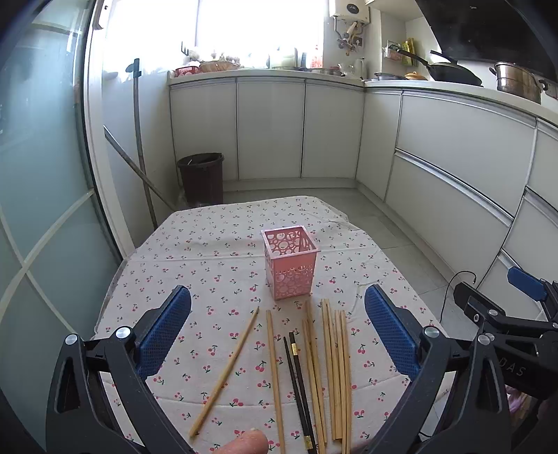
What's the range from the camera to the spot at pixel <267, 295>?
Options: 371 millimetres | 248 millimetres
371 millimetres
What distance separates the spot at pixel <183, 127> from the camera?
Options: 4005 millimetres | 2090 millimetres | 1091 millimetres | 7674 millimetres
1091 millimetres
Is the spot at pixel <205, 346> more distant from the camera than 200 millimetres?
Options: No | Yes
Yes
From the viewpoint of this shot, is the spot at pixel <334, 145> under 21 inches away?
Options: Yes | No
No
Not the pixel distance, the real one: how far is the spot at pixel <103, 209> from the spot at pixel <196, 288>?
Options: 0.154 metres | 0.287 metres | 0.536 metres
0.287 metres
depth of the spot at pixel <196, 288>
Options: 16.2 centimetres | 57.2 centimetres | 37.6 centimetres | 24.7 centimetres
37.6 centimetres
